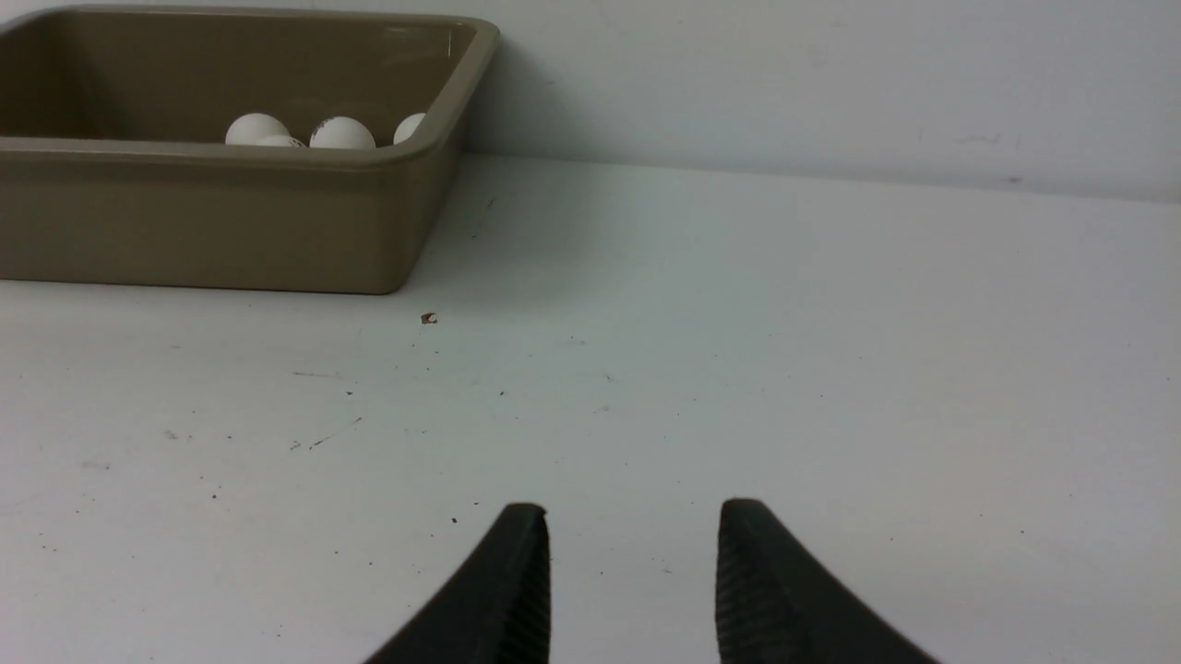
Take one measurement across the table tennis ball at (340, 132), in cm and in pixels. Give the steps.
Physical span ≈ 3.4 cm
Endpoints: (313, 132), (370, 132)
Span in the image = 370 − 313 = 57 px
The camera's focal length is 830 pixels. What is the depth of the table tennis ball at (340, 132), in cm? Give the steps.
Distance from the camera = focal length × physical span ÷ span in the image = 830 × 3.4 ÷ 57 = 49.5 cm
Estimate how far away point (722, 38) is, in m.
0.529
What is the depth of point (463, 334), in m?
0.413
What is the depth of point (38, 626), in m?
0.276
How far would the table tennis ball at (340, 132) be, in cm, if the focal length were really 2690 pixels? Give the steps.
Distance from the camera = focal length × physical span ÷ span in the image = 2690 × 3.4 ÷ 57 = 160.5 cm
